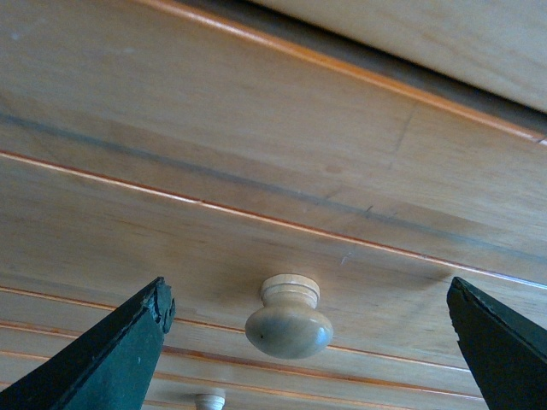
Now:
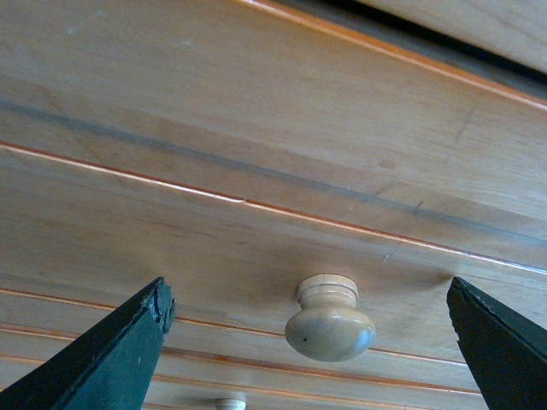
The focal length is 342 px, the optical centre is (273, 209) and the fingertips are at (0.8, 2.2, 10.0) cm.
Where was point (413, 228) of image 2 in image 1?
[367, 231]
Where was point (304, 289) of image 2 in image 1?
[266, 288]
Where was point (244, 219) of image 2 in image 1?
[202, 219]
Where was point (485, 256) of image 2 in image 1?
[440, 259]
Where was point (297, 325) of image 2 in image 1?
[254, 322]
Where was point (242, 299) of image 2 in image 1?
[209, 296]
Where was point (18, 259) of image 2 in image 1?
out of view
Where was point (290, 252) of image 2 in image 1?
[250, 252]
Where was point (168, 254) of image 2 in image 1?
[134, 251]
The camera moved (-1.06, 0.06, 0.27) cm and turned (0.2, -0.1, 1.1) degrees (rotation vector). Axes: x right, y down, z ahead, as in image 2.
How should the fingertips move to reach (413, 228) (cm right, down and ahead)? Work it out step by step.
Same point in image 1: (367, 231)
Lens distortion: small
Without the rotation = (367, 231) rotated by (-0.2, 0.1, -1.1) degrees = (368, 230)
Disparity in x = 368 - 413 = -45 px
Pixels from centre = 368 - 273 = 95 px
Depth = (focal length * move right - pixels from centre * move ahead) / disparity = (342 * (-1.06) - 95 * 0.27) / (-45) = (-362.52 - 25.65) / (-45) = -388.17 / (-45) = 8.6 cm
Right of the camera = (x - centre x) * depth / focal length = (413 - 273) * 8.6 / 342 = 3.5 cm
Down from the camera = (y - centre y) * depth / focal length = (228 - 209) * 8.6 / 342 = 0.5 cm
Offset = (right, down, depth) - fingertips = (3.5, 0.5, 8.6) - (0.8, 2.2, 10.0) = (2.7, -1.7, -1.4) cm
Between the fingers? no
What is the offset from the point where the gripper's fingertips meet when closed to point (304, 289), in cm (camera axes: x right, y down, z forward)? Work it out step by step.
Same point in image 1: (266, 288)
Lens distortion: small
Without the rotation = (266, 288) rotated by (-0.2, 0.1, -1.1) degrees = (268, 289)
Disparity in x = 268 - 304 = -36 px
Pixels from centre = 268 - 273 = -5 px
Depth = (focal length * move right - pixels from centre * move ahead) / disparity = (342 * (-1.06) - (-5) * 0.27) / (-36) = (-362.52 - (-1.35)) / (-36) = -361.17 / (-36) = 10.0 cm
Right of the camera = (x - centre x) * depth / focal length = (304 - 273) * 10.0 / 342 = 0.9 cm
Down from the camera = (y - centre y) * depth / focal length = (289 - 209) * 10.0 / 342 = 2.3 cm
Offset = (right, down, depth) - fingertips = (0.9, 2.3, 10.0) - (0.8, 2.2, 10.0) = (0.1, 0.1, 0.0) cm
Between the fingers? yes
